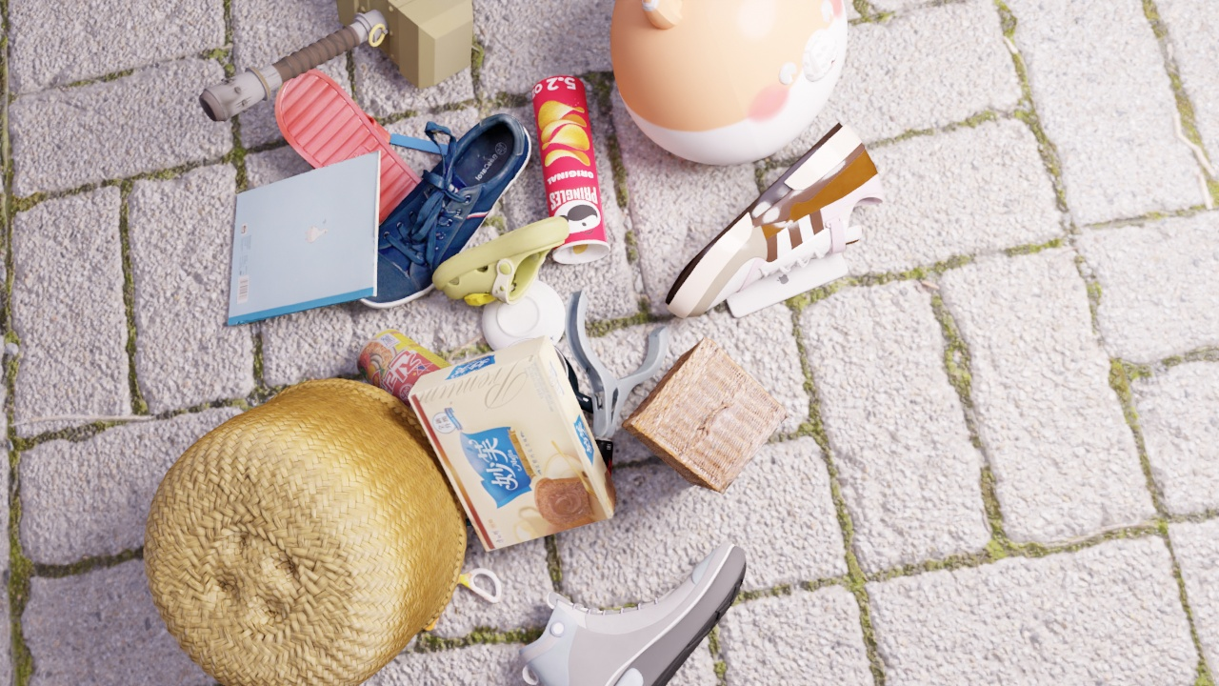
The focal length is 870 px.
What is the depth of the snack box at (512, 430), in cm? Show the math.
Edges: (477, 357), (554, 534)
Actual size across the line of sight ~ 20.6 cm
Size in pixels = sqrt((554 - 477)**2 + (534 - 357)**2) = 193 px
Depth = focal length * actual size / size in pixels = 870 * 20.6 / 193 = 92.9 cm
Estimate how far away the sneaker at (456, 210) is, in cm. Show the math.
Edges: (504, 113), (363, 303)
Actual size across the line of sight ~ 28.1 cm
Size in pixels = sqrt((504 - 363)**2 + (303 - 113)**2) = 237 px
Depth = focal length * actual size / size in pixels = 870 * 28.1 / 237 = 103.2 cm
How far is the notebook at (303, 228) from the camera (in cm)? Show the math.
Edges: (378, 152), (227, 323)
Actual size across the line of sight ~ 28.1 cm
Size in pixels = sqrt((378 - 227)**2 + (323 - 152)**2) = 228 px
Depth = focal length * actual size / size in pixels = 870 * 28.1 / 228 = 107.2 cm
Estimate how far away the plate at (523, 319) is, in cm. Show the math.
Edges: (481, 316), (566, 316)
Actual size across the line of sight ~ 10.3 cm
Size in pixels = 566 - 481 = 85 px
Depth = focal length * actual size / size in pixels = 870 * 10.3 / 85 = 105.4 cm
